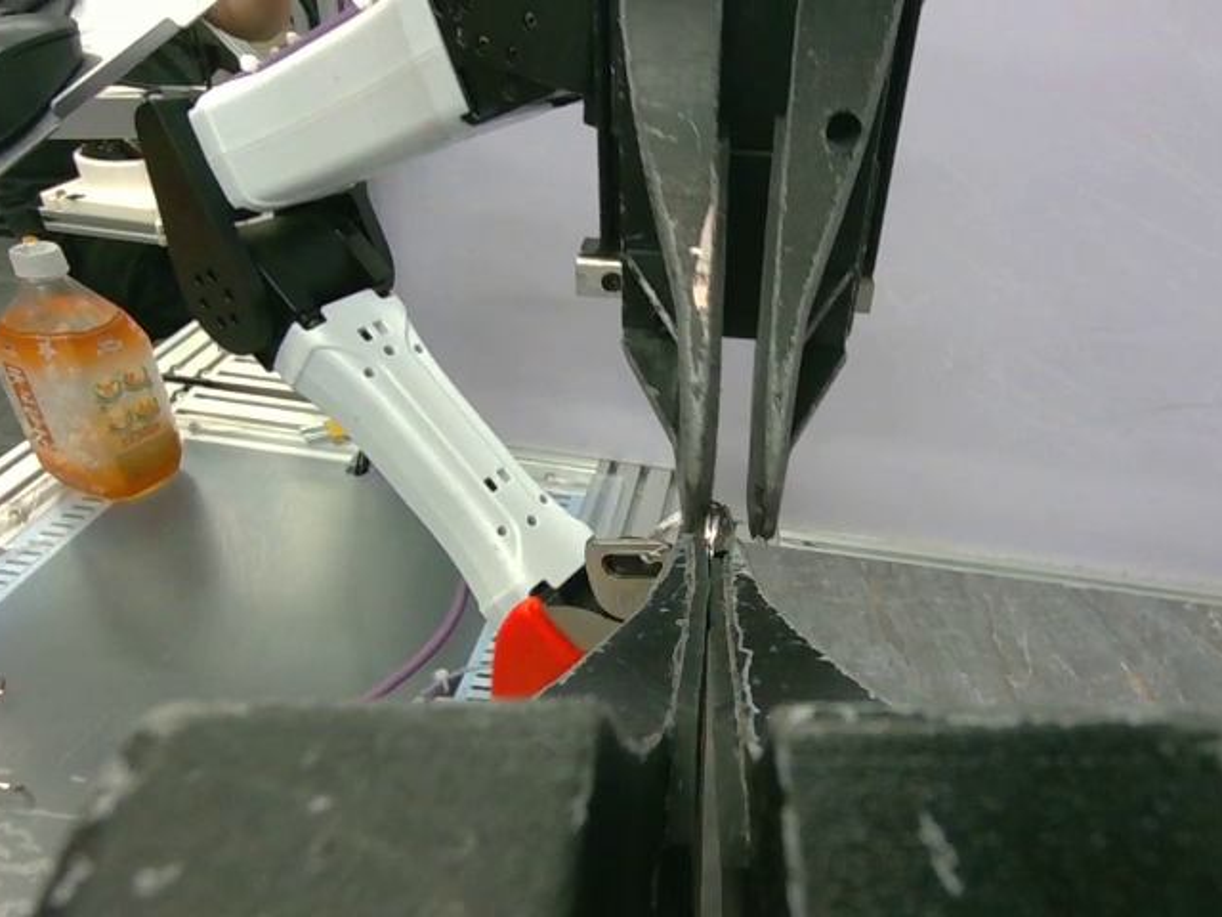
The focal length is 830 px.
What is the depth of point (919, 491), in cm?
77.8
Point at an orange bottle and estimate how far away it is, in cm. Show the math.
Location: (73, 358)
Endpoints: (23, 244), (135, 496)
Size in pixels = √((135 − 23)² + (496 − 244)²) = 276 px
True size ≈ 20.1 cm
Distance = focal length × true size ÷ size in pixels = 830 × 20.1 ÷ 276 = 60.4 cm
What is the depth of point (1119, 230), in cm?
62.6
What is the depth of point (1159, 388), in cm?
69.8
